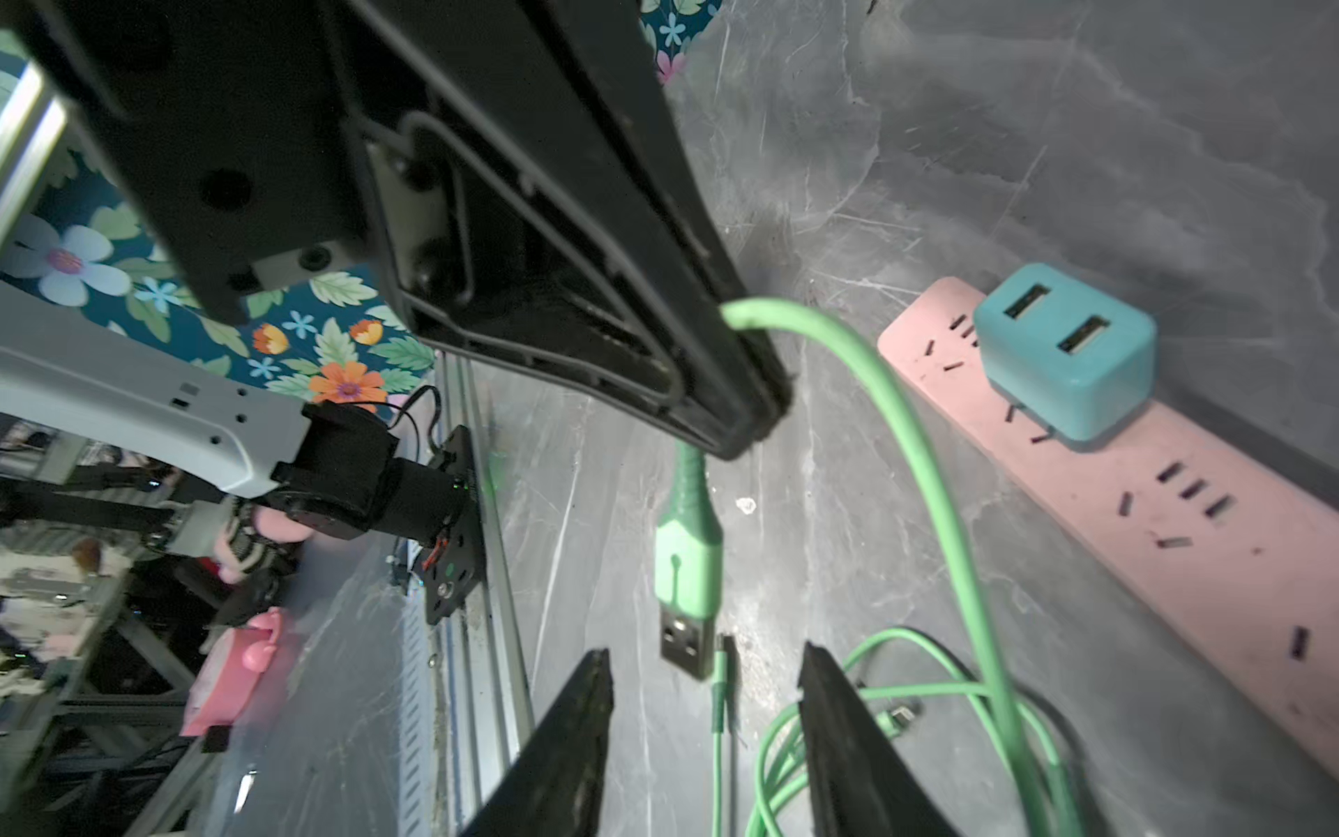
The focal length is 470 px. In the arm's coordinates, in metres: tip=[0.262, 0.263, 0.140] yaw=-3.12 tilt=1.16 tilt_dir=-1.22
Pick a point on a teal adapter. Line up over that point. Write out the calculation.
Teal adapter: at (1065, 354)
Where the gripper would land: (889, 711)
Error right in the picture ≈ 0.087 m
Error up in the picture ≈ 0.071 m
Picture right, in the arm's axes = (cos(yaw), sin(yaw)) = (cos(-3.12), sin(-3.12)) = (-1.000, -0.022)
Picture up, in the arm's axes = (-sin(yaw), cos(yaw)) = (0.022, -1.000)
Move = error right * picture right + error up * picture up = 0.087 * (-1.000, -0.022) + 0.071 * (0.022, -1.000) = (-0.085, -0.073) m
New position = tip + move = (0.262, 0.263) + (-0.085, -0.073) = (0.177, 0.190) m
Length of the move = sqrt((-0.085)^2 + (-0.073)^2) = 0.112 m
Lined up before moving (within 0.02 m)? 0.112 >= 0.02, so no
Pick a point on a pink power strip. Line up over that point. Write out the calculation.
Pink power strip: at (1194, 522)
Where the gripper would land: (889, 711)
Error right in the picture ≈ 0.102 m
Error up in the picture ≈ 0.039 m
Picture right, in the arm's axes = (cos(yaw), sin(yaw)) = (cos(-3.12), sin(-3.12)) = (-1.000, -0.022)
Picture up, in the arm's axes = (-sin(yaw), cos(yaw)) = (0.022, -1.000)
Move = error right * picture right + error up * picture up = 0.102 * (-1.000, -0.022) + 0.039 * (0.022, -1.000) = (-0.101, -0.041) m
New position = tip + move = (0.262, 0.263) + (-0.101, -0.041) = (0.161, 0.222) m
Length of the move = sqrt((-0.101)^2 + (-0.041)^2) = 0.109 m
Lined up before moving (within 0.02 m)? 0.109 >= 0.02, so no
